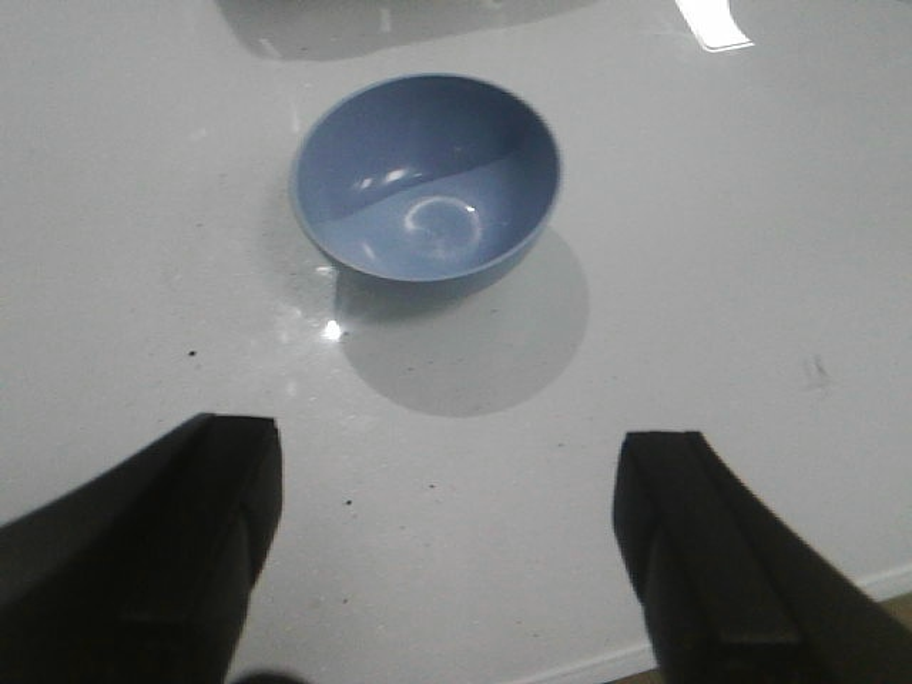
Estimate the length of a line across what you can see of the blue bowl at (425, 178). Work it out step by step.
Real span ≈ 13.3 cm
Edges: (292, 178), (557, 178)
Span in pixels = 557 - 292 = 265 px
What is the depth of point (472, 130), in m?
0.396
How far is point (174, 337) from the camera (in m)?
0.371
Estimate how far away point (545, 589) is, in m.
0.298
